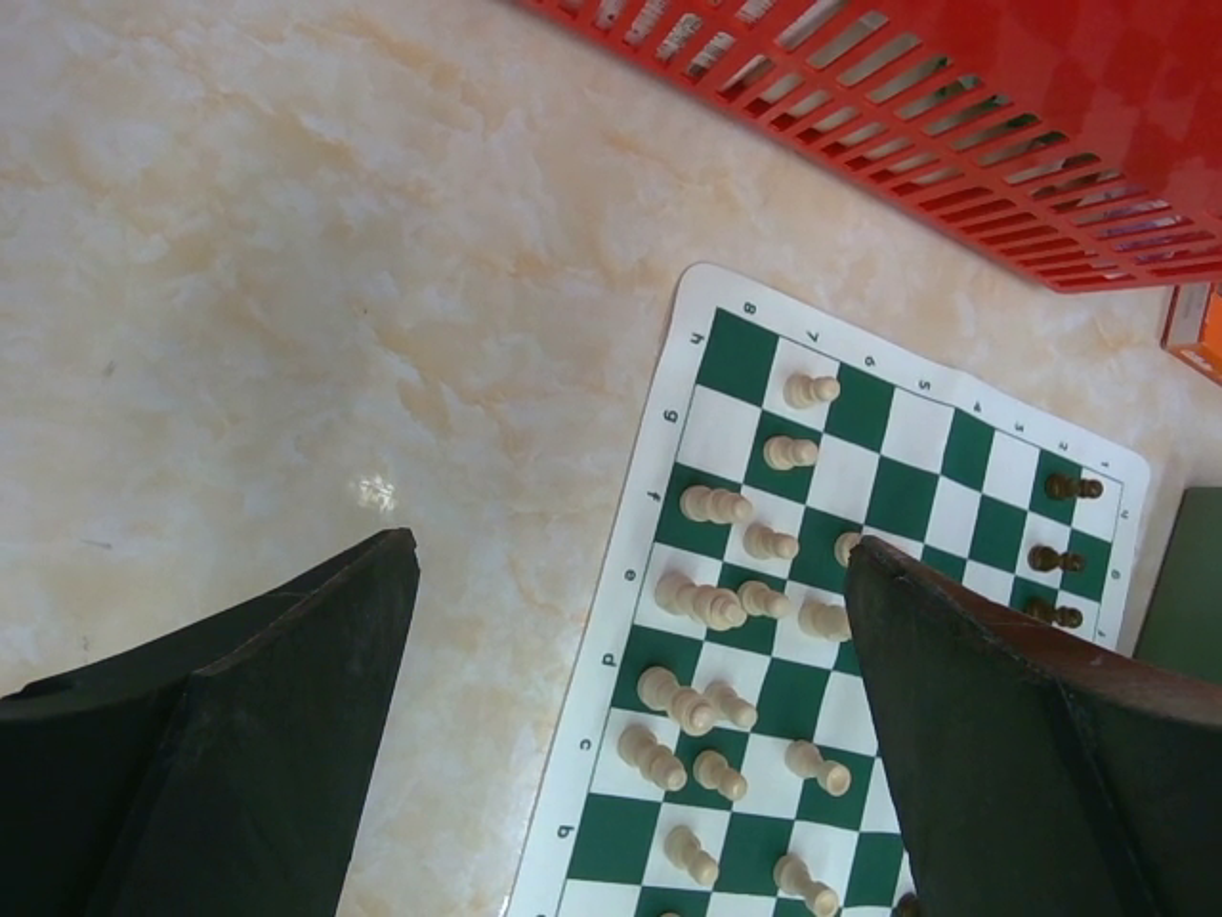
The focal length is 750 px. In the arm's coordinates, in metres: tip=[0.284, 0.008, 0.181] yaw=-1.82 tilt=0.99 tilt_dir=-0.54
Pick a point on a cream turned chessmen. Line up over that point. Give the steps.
Cream turned chessmen: pixel (638, 746)
Spot straight below the gripper: (466, 530)
Gap right in the image ≈ 0.072 m
Gap up in the image ≈ -0.093 m
Image right, in the arm's axes = (cos(yaw), sin(yaw)) = (cos(-1.82), sin(-1.82)) = (-0.247, -0.969)
Image up, in the arm's axes = (-sin(yaw), cos(yaw)) = (0.969, -0.247)
Move = gap right × image right + gap up × image up = 0.072 × (-0.247, -0.969) + (-0.093) × (0.969, -0.247) = (-0.108, -0.047) m
Target = tip + move = (0.284, 0.008) + (-0.108, -0.047) = (0.176, -0.039) m
Length of the move = √((-0.108)² + (-0.047)²) = 0.118 m
Lined up already (within 0.02 m)? 0.118 ≥ 0.02, so no
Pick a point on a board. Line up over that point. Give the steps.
Board: pixel (936, 463)
Spot straight below the gripper: (466, 530)
Gap right in the image ≈ 0.246 m
Gap up in the image ≈ 0.032 m
Image right, in the arm's axes = (cos(yaw), sin(yaw)) = (cos(-1.82), sin(-1.82)) = (-0.247, -0.969)
Image up, in the arm's axes = (-sin(yaw), cos(yaw)) = (0.969, -0.247)
Move = gap right × image right + gap up × image up = 0.246 × (-0.247, -0.969) + 0.032 × (0.969, -0.247) = (-0.030, -0.246) m
Target = tip + move = (0.284, 0.008) + (-0.030, -0.246) = (0.254, -0.238) m
Length of the move = √((-0.030)² + (-0.246)²) = 0.248 m
Lined up already (within 0.02 m)? 0.248 ≥ 0.02, so no
